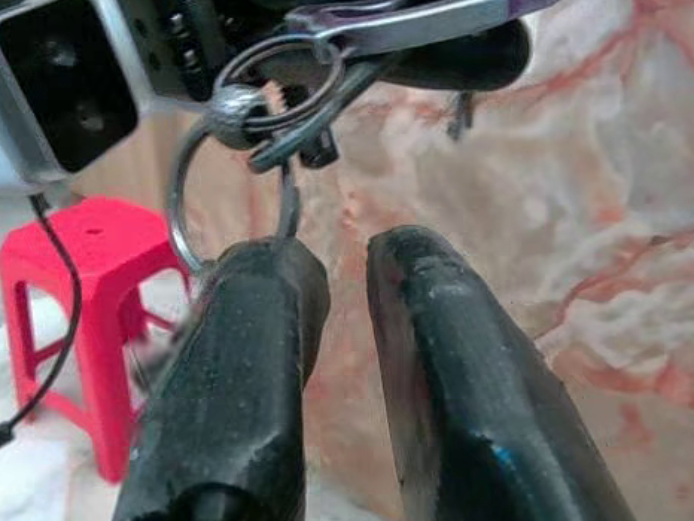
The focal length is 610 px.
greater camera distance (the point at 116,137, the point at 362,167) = The point at 362,167.
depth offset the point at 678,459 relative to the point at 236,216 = -11.4 inches.
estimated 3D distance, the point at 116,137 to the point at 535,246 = 18.0 inches.
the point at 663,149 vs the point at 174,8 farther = The point at 663,149.
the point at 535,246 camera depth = 22.3 inches.
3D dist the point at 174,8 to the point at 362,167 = 19.6 inches.
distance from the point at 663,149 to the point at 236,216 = 21.1 inches.
